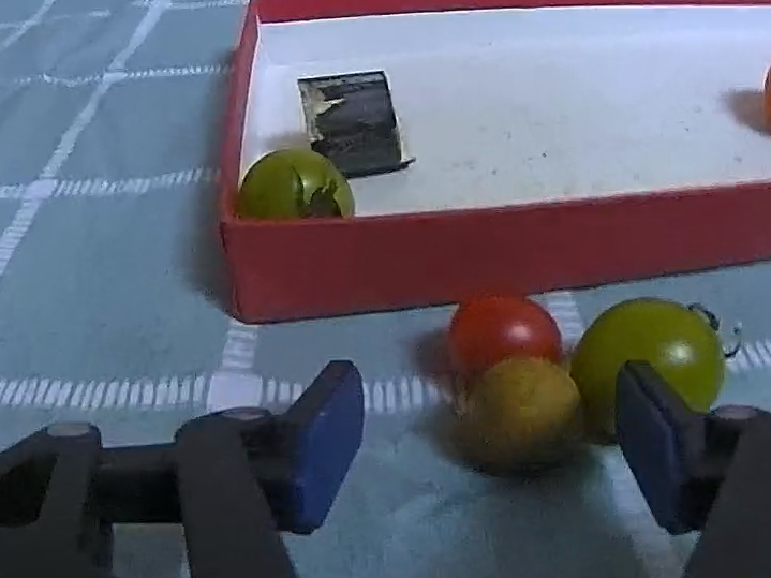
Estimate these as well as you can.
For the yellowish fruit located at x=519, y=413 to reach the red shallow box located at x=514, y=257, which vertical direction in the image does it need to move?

up

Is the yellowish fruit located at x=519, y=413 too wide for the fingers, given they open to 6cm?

No

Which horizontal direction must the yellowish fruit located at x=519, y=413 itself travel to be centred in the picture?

left

